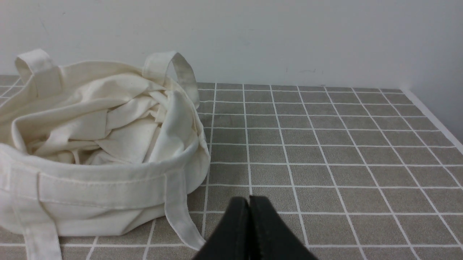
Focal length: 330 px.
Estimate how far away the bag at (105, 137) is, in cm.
34.3
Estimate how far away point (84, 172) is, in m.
0.245
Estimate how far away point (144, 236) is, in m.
0.300
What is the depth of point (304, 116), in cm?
53.3
